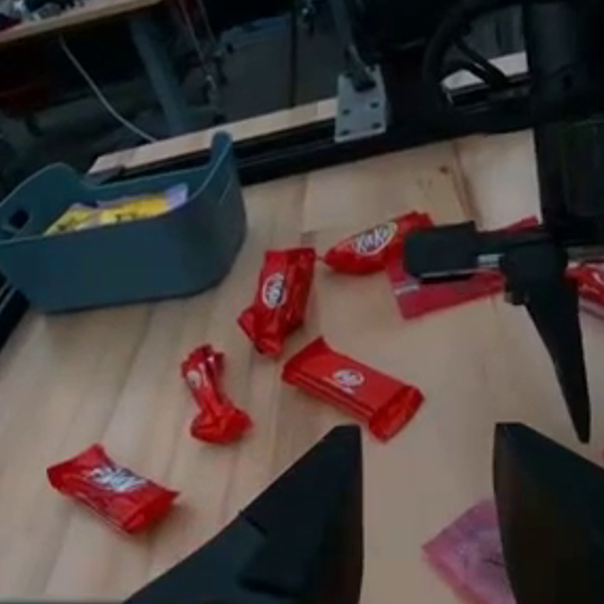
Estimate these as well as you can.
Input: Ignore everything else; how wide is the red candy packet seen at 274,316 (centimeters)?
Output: 3.5
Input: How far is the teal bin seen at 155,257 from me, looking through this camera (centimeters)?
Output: 51.0
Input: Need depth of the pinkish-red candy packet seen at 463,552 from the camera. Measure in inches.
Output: 12.1
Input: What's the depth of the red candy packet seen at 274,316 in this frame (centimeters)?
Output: 45.8
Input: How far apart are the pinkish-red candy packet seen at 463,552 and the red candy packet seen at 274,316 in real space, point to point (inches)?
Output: 8.4
